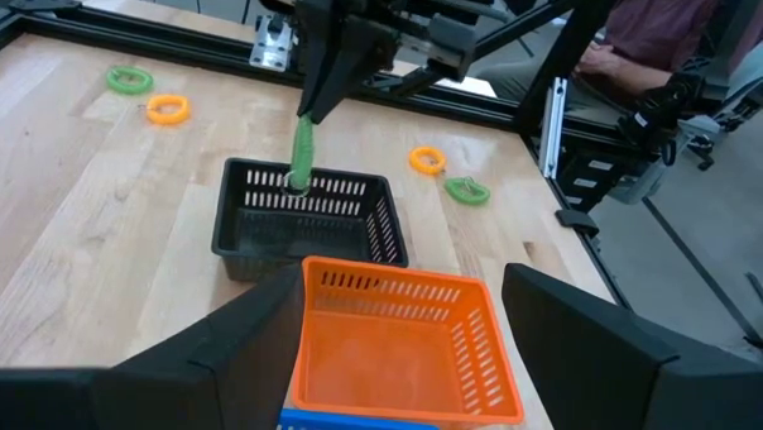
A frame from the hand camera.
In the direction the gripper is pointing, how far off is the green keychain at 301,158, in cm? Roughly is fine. Roughly 21 cm
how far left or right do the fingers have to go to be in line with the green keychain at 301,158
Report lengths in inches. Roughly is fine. 2 in to the left
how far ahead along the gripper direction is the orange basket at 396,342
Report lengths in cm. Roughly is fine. Roughly 19 cm
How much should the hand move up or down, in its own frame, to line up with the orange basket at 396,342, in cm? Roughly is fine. 17 cm down
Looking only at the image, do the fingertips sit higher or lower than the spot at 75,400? Higher
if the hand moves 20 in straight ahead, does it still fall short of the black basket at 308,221 No
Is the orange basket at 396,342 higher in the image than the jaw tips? No
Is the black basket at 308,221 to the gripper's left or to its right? Left
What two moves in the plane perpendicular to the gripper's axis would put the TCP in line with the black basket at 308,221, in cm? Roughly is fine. 6 cm to the left, 10 cm down
